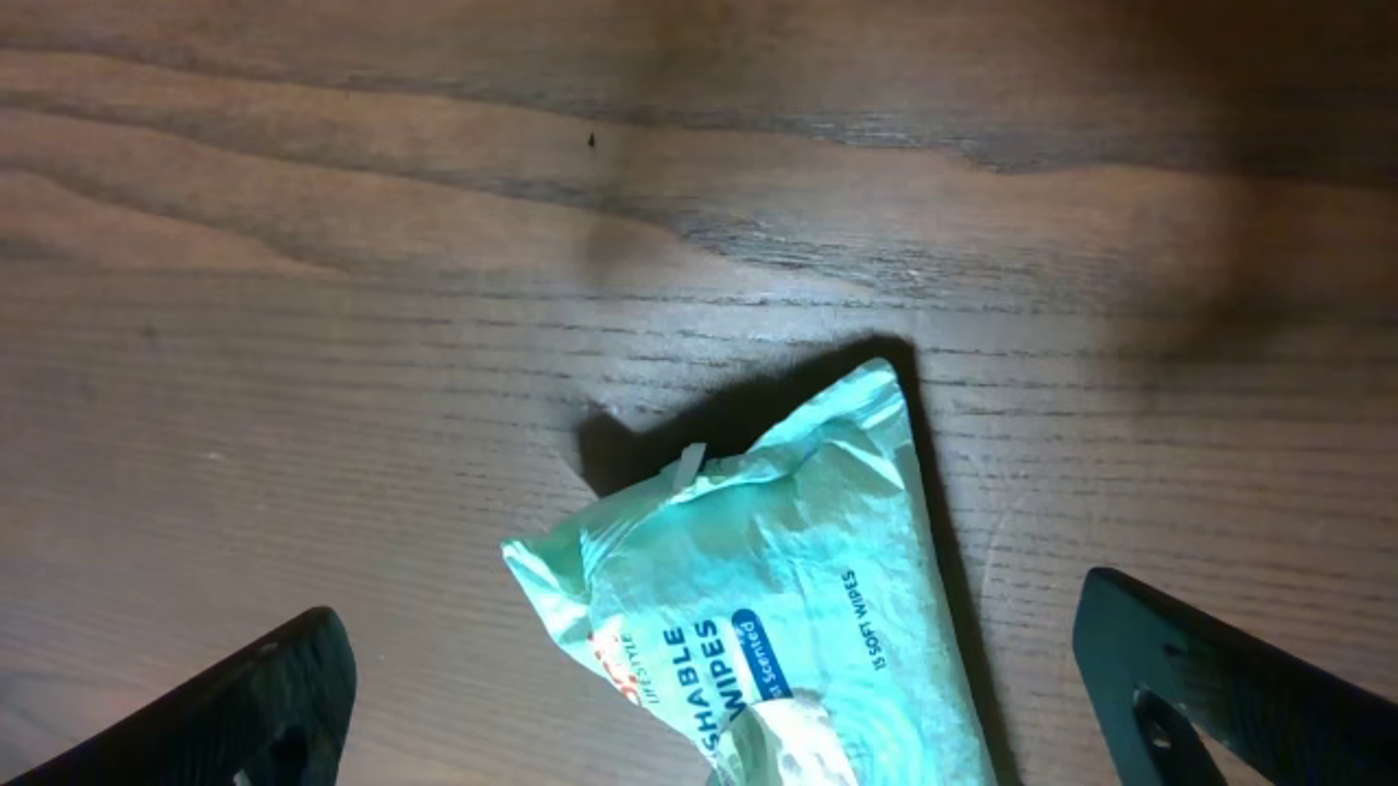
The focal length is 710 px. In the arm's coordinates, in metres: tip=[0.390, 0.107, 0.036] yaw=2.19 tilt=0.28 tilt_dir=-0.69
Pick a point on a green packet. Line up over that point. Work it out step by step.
Green packet: at (735, 588)
Spot straight below the gripper: (734, 530)
Offset right in the picture: about 0.001 m
Offset up in the picture: about -0.008 m
Picture right, in the arm's axes = (cos(yaw), sin(yaw)) = (cos(2.19), sin(2.19)) = (-0.580, 0.814)
Picture up, in the arm's axes = (-sin(yaw), cos(yaw)) = (-0.814, -0.580)
Move = offset right * picture right + offset up * picture up = 0.001 * (-0.580, 0.814) + (-0.008) * (-0.814, -0.580) = (0.006, 0.005) m
Goal = tip + move = (0.390, 0.107) + (0.006, 0.005) = (0.396, 0.112) m
Distance to move = sqrt(0.006^2 + 0.005^2) = 0.008 m
Lined up before the move (within 0.02 m)? 0.008 < 0.02, so yes
